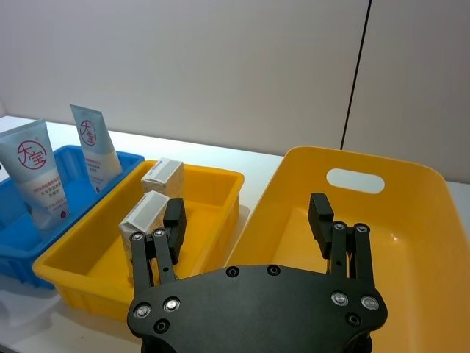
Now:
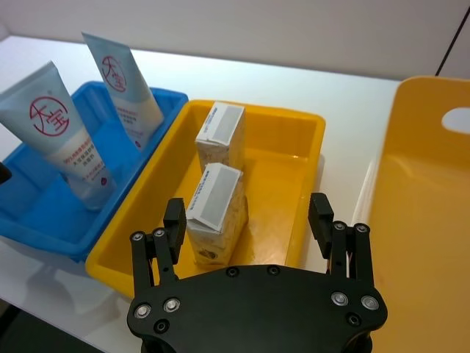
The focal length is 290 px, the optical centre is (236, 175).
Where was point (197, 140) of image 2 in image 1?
[142, 179]
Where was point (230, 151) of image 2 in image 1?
[166, 188]
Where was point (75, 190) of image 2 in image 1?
[36, 220]
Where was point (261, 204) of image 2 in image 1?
[192, 240]
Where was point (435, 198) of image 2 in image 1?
hidden
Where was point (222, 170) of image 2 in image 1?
[155, 195]
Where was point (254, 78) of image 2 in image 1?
[204, 154]
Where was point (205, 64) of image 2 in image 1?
[167, 144]
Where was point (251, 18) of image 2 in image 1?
[204, 111]
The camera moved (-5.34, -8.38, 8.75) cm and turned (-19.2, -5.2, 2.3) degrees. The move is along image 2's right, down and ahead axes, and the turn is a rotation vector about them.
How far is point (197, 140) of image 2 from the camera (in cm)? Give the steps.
Same point in image 1: (142, 179)
Lens distortion: small
Corrected for the turn = (142, 179) rotated by (19.2, 5.2, -2.3) degrees = (165, 83)
Shift in y = 83 - 140 = -57 px
Pixels from centre = 83 - 175 = -92 px
Depth = (focal length · move down - pixels from centre · move ahead) / shift = (290 · (-8.38) - (-92) · 8.75) / (-57) = (-2430.2 - (-805)) / (-57) = -1625.2 / (-57) = 28.5 cm
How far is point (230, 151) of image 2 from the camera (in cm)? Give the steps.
Same point in image 1: (166, 188)
Lens distortion: small
Corrected for the turn = (166, 188) rotated by (19.2, 5.2, -2.3) degrees = (190, 91)
Shift in y = 91 - 151 = -60 px
Pixels from centre = 91 - 175 = -84 px
Depth = (focal length · move down - pixels from centre · move ahead) / shift = (290 · (-8.38) - (-84) · 8.75) / (-60) = (-2430.2 - (-735)) / (-60) = -1695.2 / (-60) = 28.3 cm
